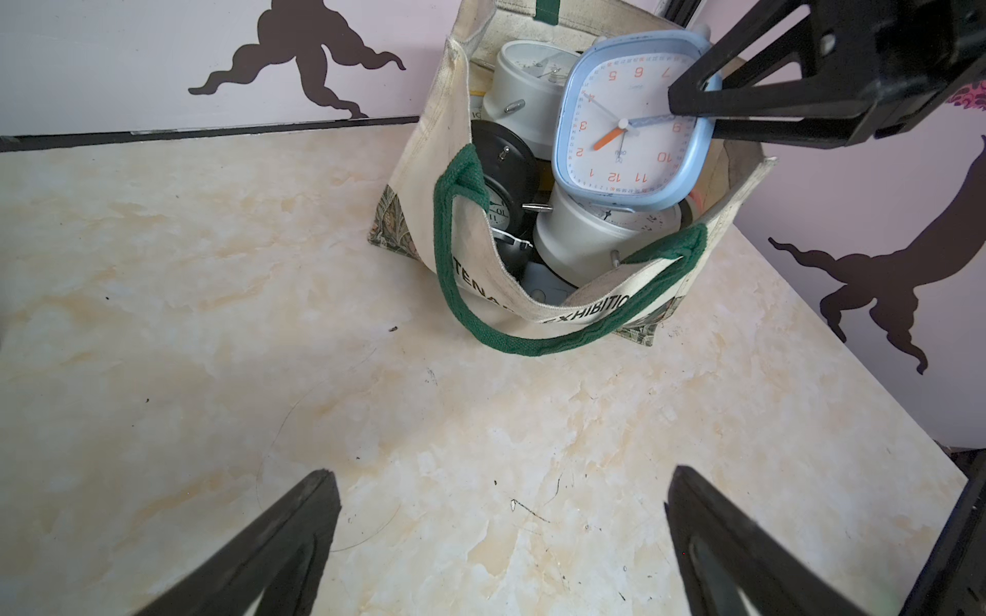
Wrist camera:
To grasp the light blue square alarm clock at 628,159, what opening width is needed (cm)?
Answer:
9.6 cm
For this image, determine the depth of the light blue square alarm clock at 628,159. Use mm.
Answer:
216 mm
